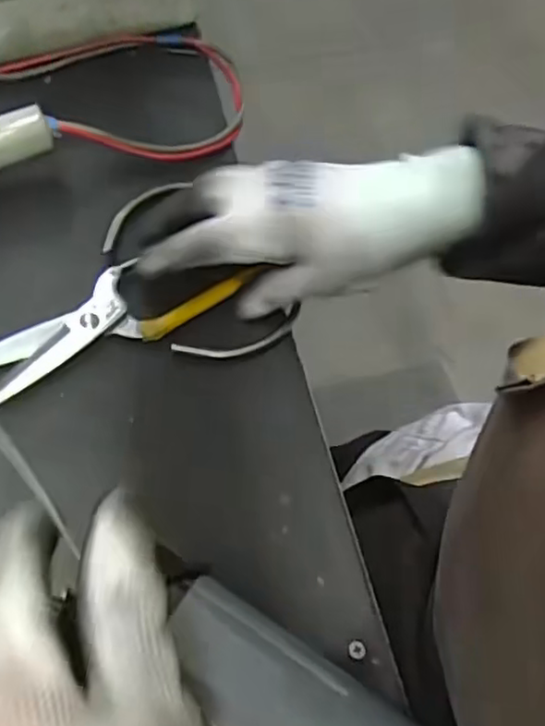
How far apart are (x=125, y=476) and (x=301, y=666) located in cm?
13.0

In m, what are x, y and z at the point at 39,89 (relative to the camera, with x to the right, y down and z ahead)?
(-0.169, -0.199, 0.448)

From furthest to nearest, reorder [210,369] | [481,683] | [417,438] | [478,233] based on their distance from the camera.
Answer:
1. [417,438]
2. [210,369]
3. [478,233]
4. [481,683]

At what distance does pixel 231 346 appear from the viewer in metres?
0.37

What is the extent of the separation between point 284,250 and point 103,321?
112 mm

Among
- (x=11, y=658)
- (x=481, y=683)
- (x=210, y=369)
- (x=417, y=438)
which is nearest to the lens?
(x=11, y=658)

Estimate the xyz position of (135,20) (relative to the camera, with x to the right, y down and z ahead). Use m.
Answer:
(-0.102, -0.255, 0.460)

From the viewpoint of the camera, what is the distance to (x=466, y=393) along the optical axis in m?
1.20

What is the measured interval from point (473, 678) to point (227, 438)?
0.17 m

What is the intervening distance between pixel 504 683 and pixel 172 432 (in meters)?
0.20

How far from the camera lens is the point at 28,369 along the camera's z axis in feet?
1.14

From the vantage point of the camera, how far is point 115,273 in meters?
0.38

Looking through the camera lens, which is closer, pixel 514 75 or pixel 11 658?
pixel 11 658

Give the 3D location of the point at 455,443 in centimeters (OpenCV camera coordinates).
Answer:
(11.2, 4.9, 41.6)

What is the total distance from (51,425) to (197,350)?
3.49 inches

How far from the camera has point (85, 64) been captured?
465 mm

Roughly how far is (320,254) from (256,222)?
38 mm

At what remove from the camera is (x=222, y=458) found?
34.9 centimetres

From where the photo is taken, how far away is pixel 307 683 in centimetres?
25.7

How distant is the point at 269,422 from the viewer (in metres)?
0.36

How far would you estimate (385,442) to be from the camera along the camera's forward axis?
462 mm

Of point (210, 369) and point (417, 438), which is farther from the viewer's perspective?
point (417, 438)

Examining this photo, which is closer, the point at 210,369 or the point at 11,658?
the point at 11,658
